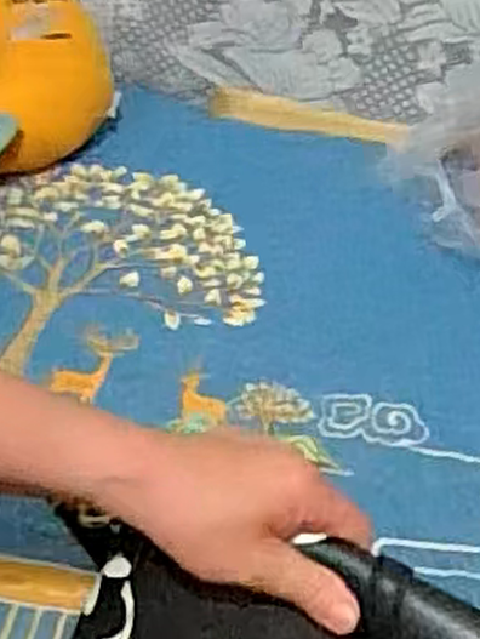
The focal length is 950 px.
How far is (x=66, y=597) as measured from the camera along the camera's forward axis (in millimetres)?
597

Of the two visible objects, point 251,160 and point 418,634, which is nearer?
point 418,634

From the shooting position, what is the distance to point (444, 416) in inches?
29.32

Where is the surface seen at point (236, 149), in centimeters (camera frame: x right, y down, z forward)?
(-0.3, -18.2, 99.6)

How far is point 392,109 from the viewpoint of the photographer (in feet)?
3.361

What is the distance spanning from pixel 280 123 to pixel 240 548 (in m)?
0.685

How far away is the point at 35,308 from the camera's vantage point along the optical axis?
0.772 metres

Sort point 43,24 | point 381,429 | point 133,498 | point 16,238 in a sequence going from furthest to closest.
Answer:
point 43,24, point 16,238, point 381,429, point 133,498

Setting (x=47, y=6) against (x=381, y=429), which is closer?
(x=381, y=429)

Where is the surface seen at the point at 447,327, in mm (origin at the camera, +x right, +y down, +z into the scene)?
(176, 5, 815)

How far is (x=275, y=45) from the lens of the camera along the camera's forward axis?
3.303 feet

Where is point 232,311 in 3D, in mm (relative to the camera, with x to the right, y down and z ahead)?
(-7, -8, 804)

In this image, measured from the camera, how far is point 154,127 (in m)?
0.997

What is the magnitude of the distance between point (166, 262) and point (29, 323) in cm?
13.9

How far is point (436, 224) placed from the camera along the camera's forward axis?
35.00 inches

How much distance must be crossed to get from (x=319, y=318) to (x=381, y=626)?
0.373 m

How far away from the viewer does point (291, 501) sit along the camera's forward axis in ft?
1.494

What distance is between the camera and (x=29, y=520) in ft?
2.040

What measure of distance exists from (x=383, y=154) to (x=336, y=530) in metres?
0.580

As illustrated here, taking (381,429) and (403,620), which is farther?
(381,429)

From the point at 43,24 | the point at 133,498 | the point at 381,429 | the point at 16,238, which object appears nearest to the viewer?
the point at 133,498

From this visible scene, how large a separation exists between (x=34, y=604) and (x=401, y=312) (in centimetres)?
39.2

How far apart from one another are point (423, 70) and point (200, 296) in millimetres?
389
